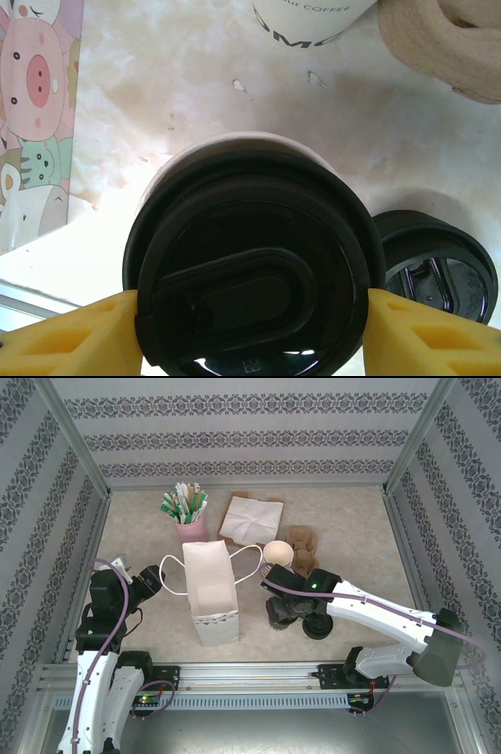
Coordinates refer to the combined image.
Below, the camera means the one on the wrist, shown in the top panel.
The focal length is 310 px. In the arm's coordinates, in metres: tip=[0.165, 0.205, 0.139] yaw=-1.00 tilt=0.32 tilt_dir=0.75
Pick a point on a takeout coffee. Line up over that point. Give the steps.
Takeout coffee: pixel (251, 251)
Spot straight below the gripper: (252, 307)
Gap right in the image ≈ -0.001 m
Gap up in the image ≈ 0.019 m
Image right, in the arm's axes = (cos(yaw), sin(yaw)) = (cos(-1.00), sin(-1.00)) = (0.540, -0.841)
Image up, in the arm's axes = (-sin(yaw), cos(yaw)) = (0.841, 0.540)
Move = gap right × image right + gap up × image up = -0.001 × (0.540, -0.841) + 0.019 × (0.841, 0.540) = (0.015, 0.011) m
Goal = tip + move = (0.165, 0.205) + (0.015, 0.011) = (0.180, 0.216) m
Distance to move = √(0.015² + 0.011²) = 0.019 m
Lined up to begin with (within 0.02 m)? 0.019 < 0.02, so yes
